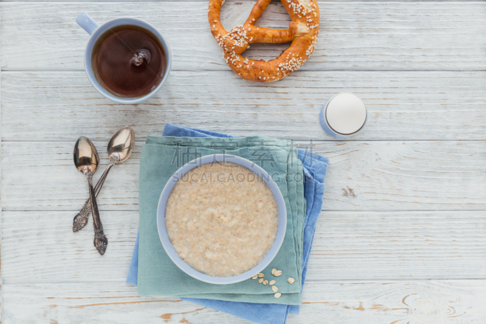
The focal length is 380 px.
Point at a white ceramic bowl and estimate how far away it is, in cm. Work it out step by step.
Location: (166, 237)
Endpoints: (157, 222), (285, 214)
Apparent size = sqrt((285 - 157)**2 + (222 - 214)**2) = 128 px
Real size ~ 14.0 cm
Distance = focal length * real size / apparent size = 380 * 14.0 / 128 = 41.6 cm
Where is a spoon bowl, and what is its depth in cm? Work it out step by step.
Location: (85, 156)
Endpoints: (81, 136), (92, 174)
Apparent size = sqrt((92 - 81)**2 + (174 - 136)**2) = 40 px
Real size ~ 4.7 cm
Distance = focal length * real size / apparent size = 380 * 4.7 / 40 = 44.6 cm
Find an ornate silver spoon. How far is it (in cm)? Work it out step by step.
Location: (88, 169)
Endpoints: (81, 136), (102, 254)
Apparent size = sqrt((102 - 81)**2 + (254 - 136)**2) = 120 px
Real size ~ 14.5 cm
Distance = focal length * real size / apparent size = 380 * 14.5 / 120 = 45.9 cm
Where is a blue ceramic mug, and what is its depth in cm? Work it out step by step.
Location: (100, 31)
Endpoints: (79, 14), (156, 91)
Apparent size = sqrt((156 - 79)**2 + (91 - 14)**2) = 109 px
Real size ~ 11.5 cm
Distance = focal length * real size / apparent size = 380 * 11.5 / 109 = 40.1 cm
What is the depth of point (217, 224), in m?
0.419
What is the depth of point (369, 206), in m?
0.484
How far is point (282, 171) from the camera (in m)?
0.446
